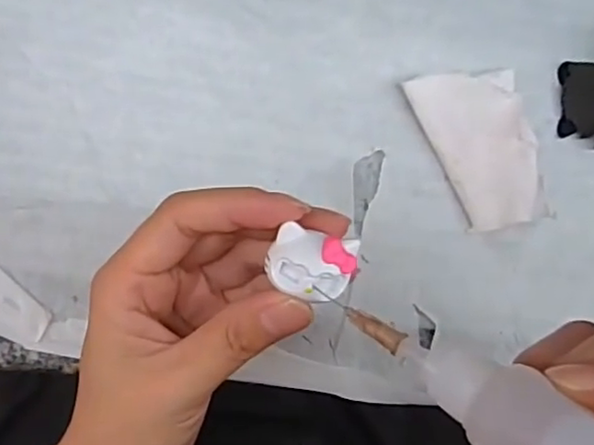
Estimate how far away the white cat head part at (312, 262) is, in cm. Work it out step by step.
Endpoints: (267, 251), (355, 276)
Physical span ≈ 2.7 cm
Span in the image = √((355 - 267)² + (276 - 251)²) = 91 px
Focal length ≈ 620 px
Distance = focal length × physical span / span in the image = 620 × 2.7 / 91 = 18.4 cm
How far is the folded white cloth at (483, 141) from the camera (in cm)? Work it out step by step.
Endpoints: (454, 72), (506, 227)
Physical span ≈ 7.8 cm
Span in the image = √((506 - 454)² + (227 - 72)²) = 163 px
Distance = focal length × physical span / span in the image = 620 × 7.8 / 163 = 29.7 cm
